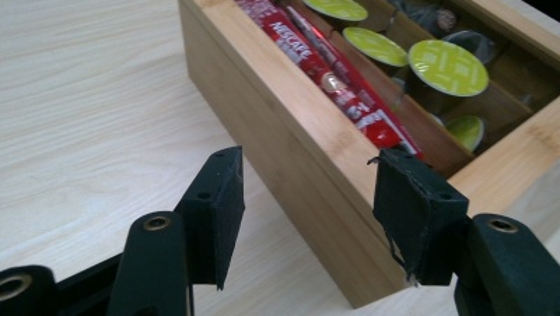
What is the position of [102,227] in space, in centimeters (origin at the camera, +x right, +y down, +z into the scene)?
(-11.1, 4.4, 19.2)

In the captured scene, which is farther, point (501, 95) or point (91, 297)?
point (501, 95)

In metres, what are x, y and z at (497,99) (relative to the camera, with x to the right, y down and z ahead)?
(0.149, -0.040, 0.204)

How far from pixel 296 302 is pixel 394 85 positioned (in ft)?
0.477

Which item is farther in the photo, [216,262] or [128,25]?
[128,25]

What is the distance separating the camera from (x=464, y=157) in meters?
0.165

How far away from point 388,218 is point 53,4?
0.381m

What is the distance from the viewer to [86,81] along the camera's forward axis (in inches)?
10.11

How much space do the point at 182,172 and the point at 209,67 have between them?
0.078 meters

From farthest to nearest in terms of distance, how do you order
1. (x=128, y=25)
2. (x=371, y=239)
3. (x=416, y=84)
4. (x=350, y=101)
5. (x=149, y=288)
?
(x=128, y=25) > (x=416, y=84) > (x=350, y=101) > (x=371, y=239) > (x=149, y=288)

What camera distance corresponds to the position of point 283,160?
17.9 centimetres

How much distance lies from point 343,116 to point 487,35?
0.190 m

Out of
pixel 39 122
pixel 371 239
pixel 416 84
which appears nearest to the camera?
pixel 371 239

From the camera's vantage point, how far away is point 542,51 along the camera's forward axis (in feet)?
0.716

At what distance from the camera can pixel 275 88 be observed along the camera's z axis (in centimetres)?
15.5

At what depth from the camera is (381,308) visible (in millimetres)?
185

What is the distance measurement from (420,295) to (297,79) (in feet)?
0.515

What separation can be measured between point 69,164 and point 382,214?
0.705ft

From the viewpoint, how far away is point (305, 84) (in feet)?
0.522

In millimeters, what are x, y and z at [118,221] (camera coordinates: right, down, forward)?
(-103, 41, 195)

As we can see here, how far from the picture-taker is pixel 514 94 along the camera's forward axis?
249 mm

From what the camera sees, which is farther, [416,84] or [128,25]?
[128,25]

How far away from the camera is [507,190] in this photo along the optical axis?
137mm
